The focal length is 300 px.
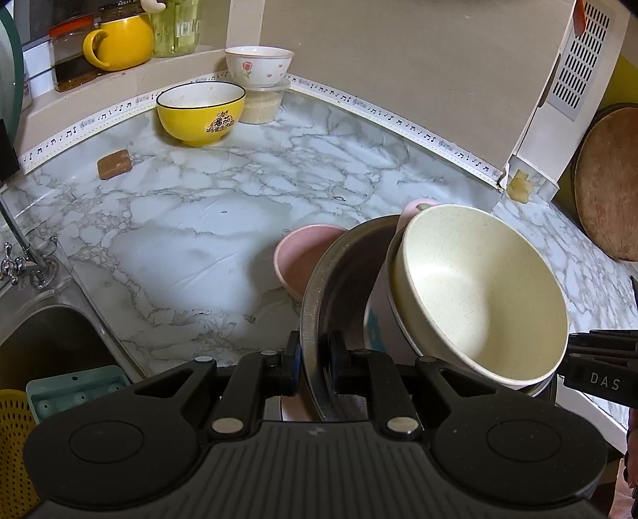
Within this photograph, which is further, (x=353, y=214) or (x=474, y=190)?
(x=474, y=190)

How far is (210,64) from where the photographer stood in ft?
1.32

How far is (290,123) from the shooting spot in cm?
47.8

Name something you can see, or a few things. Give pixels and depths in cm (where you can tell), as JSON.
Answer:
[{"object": "speckled bowl", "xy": [475, 296], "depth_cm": 17.8}, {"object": "lettered bowl", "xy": [200, 114], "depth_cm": 32.0}, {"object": "bench", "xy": [199, 232], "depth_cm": 28.5}, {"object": "sink", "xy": [36, 343]}, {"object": "steel bowl", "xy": [339, 280], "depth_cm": 15.2}, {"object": "lidded tub", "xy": [263, 105], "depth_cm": 43.4}]

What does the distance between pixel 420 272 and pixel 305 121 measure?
414mm

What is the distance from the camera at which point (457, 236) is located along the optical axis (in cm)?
17.2

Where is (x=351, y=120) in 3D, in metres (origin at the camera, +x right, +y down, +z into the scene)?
(0.057, -0.233, 0.439)

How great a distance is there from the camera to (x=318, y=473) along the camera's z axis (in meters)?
0.05

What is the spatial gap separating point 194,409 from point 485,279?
18.4 centimetres

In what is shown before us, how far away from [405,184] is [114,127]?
1.425ft

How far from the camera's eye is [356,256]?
0.16 m

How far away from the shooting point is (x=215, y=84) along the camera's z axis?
0.39m

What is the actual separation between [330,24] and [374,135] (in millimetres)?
203

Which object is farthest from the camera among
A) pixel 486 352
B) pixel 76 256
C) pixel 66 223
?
pixel 66 223

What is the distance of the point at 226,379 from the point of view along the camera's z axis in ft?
0.28

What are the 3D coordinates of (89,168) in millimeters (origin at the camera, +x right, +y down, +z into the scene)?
(-322, -138, 317)

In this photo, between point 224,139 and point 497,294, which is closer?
point 497,294

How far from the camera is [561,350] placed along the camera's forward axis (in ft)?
0.37
